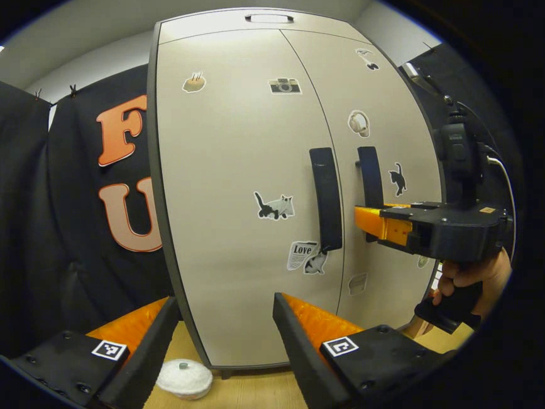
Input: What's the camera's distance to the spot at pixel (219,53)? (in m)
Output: 0.243 m
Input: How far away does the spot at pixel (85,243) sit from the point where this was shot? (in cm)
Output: 52.3 cm
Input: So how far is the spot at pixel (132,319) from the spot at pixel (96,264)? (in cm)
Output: 79.0 cm
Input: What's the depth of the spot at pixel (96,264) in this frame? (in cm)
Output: 54.4 cm
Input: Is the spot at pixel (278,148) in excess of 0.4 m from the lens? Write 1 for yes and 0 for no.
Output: 0
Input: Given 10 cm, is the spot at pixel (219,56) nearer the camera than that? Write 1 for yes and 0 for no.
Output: 0
